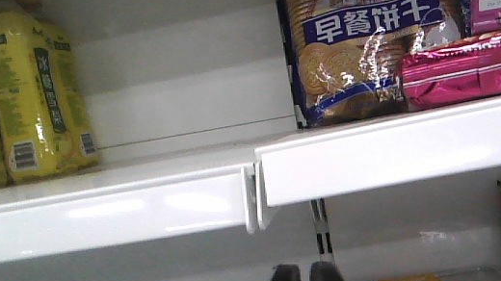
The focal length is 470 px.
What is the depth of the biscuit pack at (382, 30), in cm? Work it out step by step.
Actual span ~ 18.7 cm
Opposite edges: (285, 47), (461, 17)
Span in the image = sqrt((461 - 285)**2 + (47 - 17)**2) = 179 px
Distance = focal length * actual span / span in the image = 470 * 18.7 / 179 = 49.1 cm
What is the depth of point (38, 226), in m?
0.274
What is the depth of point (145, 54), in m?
0.608
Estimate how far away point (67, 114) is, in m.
0.555
